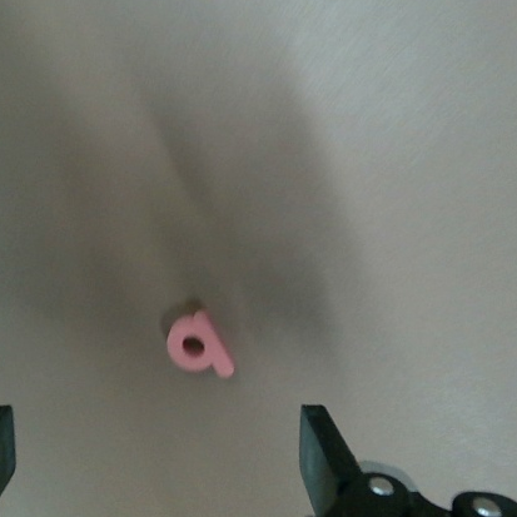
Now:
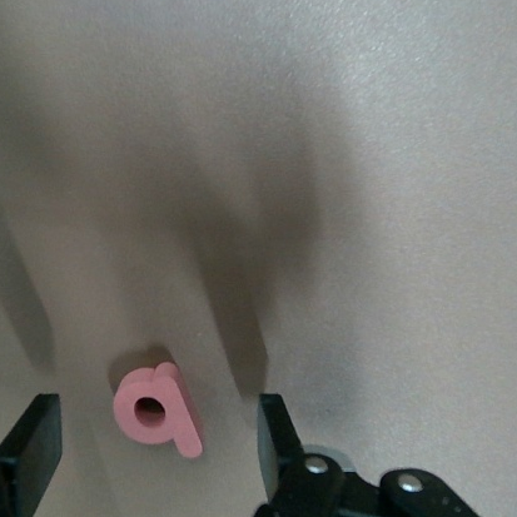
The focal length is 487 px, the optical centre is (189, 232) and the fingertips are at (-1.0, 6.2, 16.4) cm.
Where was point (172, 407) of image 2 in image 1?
[209, 342]
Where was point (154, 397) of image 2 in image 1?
[195, 336]
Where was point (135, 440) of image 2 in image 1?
[184, 368]
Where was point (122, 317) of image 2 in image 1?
[166, 281]
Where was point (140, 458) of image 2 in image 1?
[190, 384]
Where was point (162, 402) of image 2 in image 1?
[201, 339]
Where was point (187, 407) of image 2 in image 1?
[220, 341]
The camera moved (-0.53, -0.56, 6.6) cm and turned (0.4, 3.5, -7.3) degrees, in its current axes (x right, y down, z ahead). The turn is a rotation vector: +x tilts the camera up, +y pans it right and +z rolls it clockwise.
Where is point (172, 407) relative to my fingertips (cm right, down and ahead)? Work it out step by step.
Same point in image 1: (209, 342)
Lens distortion: small
Without the rotation = (209, 342) rotated by (-0.4, -3.5, 7.3) degrees = (165, 345)
Parallax in y = 345 - 407 = -62 px
Pixels from centre = 345 - 232 = 113 px
Depth = (focal length · move down - pixels from centre · move ahead) / parallax = (487 · (-0.56) - 113 · 6.6) / (-62) = (-272.72 - 745.8) / (-62) = -1018.52 / (-62) = 16.4 cm
Right of the camera = (x - centre x) · depth / focal length = (172 - 189) · 16.4 / 487 = -0.6 cm
Down from the camera = (y - centre y) · depth / focal length = (407 - 232) · 16.4 / 487 = 5.9 cm
From the fingertips = (right, down, depth) - fingertips = (-0.6, 5.9, 16.4) - (-1.0, 6.2, 16.4) = (0.4, -0.3, 0.0) cm
Would the fingertips close on that exact spot? yes
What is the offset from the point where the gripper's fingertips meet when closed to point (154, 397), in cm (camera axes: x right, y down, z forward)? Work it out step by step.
Same point in image 1: (195, 336)
Lens distortion: small
Without the rotation = (195, 336) rotated by (-0.4, -3.5, 7.3) degrees = (152, 338)
Parallax in y = 338 - 397 = -59 px
Pixels from centre = 338 - 232 = 106 px
Depth = (focal length · move down - pixels from centre · move ahead) / parallax = (487 · (-0.56) - 106 · 6.6) / (-59) = (-272.72 - 699.6) / (-59) = -972.32 / (-59) = 16.5 cm
Right of the camera = (x - centre x) · depth / focal length = (154 - 189) · 16.5 / 487 = -1.2 cm
Down from the camera = (y - centre y) · depth / focal length = (397 - 232) · 16.5 / 487 = 5.6 cm
From the fingertips = (right, down, depth) - fingertips = (-1.2, 5.6, 16.5) - (-1.0, 6.2, 16.4) = (-0.2, -0.6, 0.1) cm
Would the fingertips close on that exact spot? yes
